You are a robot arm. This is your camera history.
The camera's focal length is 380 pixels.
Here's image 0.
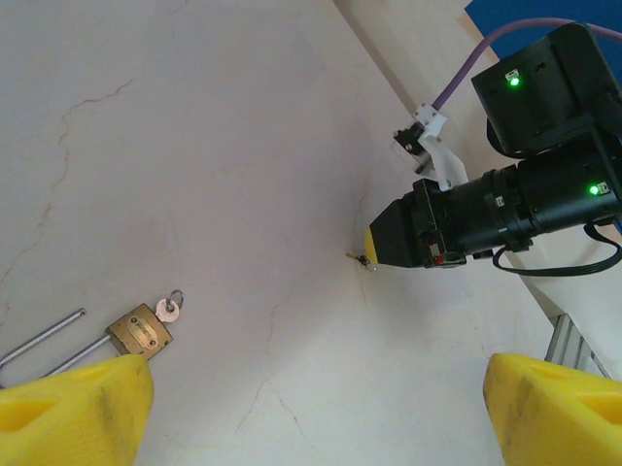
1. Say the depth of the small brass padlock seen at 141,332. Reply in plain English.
22.3 centimetres, roughly.
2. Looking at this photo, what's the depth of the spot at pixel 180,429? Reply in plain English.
Depth: 22.4 centimetres.
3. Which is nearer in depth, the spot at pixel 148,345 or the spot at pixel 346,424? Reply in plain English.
The spot at pixel 148,345 is the nearer one.
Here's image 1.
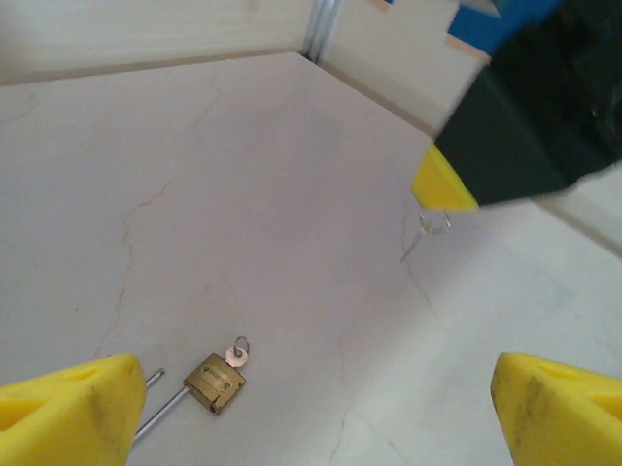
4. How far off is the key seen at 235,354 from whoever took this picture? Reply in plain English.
Roughly 26.0 centimetres.
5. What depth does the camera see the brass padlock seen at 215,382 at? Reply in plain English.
The camera is 23.6 centimetres from the brass padlock seen at 215,382.
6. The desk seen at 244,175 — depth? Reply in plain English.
Approximately 40.9 centimetres.
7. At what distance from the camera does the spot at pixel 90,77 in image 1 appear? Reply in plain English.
The camera is 45.9 centimetres from the spot at pixel 90,77 in image 1.
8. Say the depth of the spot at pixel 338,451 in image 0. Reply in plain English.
Somewhere near 27.7 centimetres.
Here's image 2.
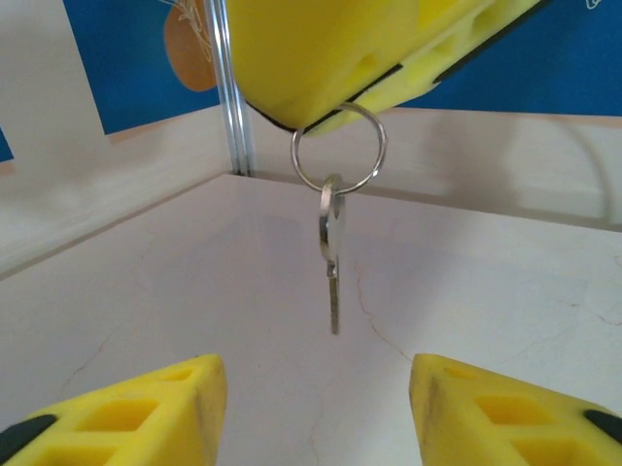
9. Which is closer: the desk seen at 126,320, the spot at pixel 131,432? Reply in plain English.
Closer: the spot at pixel 131,432
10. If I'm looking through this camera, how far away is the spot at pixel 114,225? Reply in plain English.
About 58.9 centimetres from the camera.
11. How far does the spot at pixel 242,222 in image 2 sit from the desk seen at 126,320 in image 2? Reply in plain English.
approx 22.5 centimetres
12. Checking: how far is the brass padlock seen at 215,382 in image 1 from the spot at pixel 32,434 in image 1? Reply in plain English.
Best guess: 18.6 centimetres.
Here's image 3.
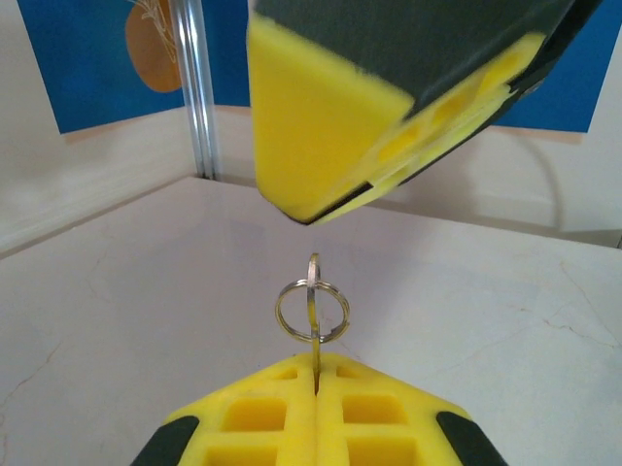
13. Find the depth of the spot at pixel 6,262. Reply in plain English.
That's 47.1 centimetres.
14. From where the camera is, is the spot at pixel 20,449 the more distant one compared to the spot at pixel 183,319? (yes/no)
no
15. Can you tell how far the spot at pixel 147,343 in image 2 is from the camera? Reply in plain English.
Maybe 34.7 centimetres.
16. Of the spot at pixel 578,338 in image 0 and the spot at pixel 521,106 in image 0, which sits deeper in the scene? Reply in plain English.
I think the spot at pixel 578,338 in image 0.
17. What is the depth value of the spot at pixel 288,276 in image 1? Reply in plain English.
Its depth is about 32.9 centimetres.
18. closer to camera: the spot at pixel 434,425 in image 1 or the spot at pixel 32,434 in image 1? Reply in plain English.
The spot at pixel 32,434 in image 1, by the look of it.
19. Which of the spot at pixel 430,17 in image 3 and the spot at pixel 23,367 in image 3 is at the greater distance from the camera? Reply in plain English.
The spot at pixel 23,367 in image 3.
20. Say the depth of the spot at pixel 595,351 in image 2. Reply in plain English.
Maybe 30.4 centimetres.
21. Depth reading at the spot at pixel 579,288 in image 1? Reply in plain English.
Estimated at 43.3 centimetres.
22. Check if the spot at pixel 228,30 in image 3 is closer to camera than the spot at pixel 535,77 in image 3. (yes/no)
no
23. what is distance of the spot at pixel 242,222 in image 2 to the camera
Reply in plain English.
Looks like 56.0 centimetres.
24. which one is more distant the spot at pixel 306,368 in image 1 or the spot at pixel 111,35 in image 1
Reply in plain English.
My answer is the spot at pixel 111,35 in image 1.
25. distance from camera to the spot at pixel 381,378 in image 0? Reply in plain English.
Around 33.1 centimetres.
